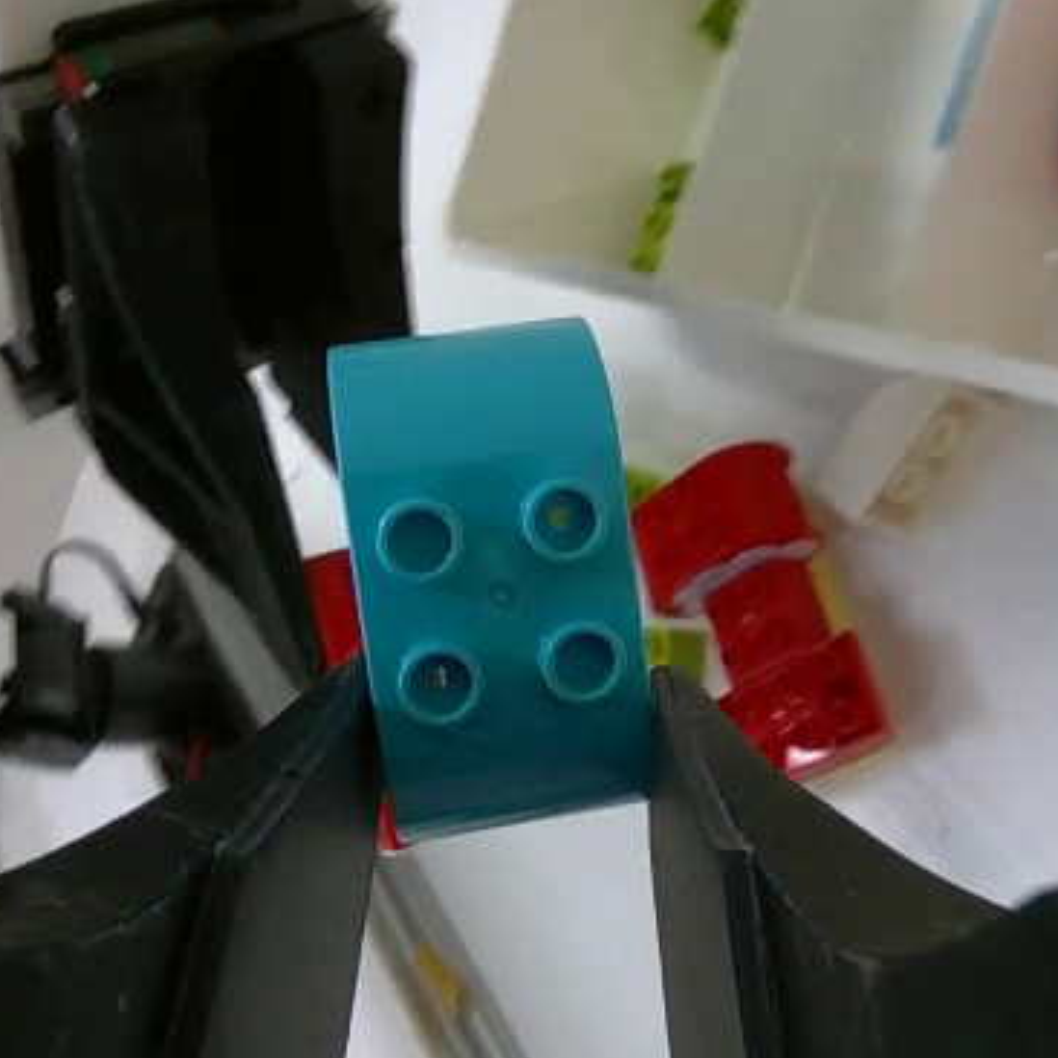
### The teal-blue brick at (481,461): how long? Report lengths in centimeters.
Estimated 5.7 cm.

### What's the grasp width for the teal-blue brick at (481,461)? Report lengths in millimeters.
31 mm, roughly.

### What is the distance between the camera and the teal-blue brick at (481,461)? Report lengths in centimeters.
Its depth is about 12.7 cm.

